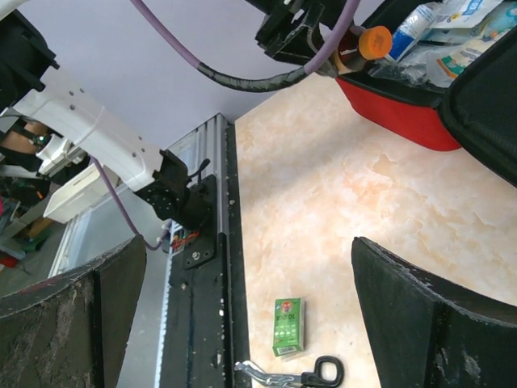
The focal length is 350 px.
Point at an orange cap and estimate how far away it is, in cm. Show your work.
Pixel: (375, 40)
Edge pixels: (359, 43), (391, 43)
Apparent span = 391 − 359 = 32 px
Physical span ≈ 3.1 cm
Depth = focal length × physical span ÷ apparent span = 350 × 3.1 ÷ 32 = 33.9 cm
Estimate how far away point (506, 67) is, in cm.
33.8
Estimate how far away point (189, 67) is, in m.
0.756
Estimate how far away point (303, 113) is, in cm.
65.1
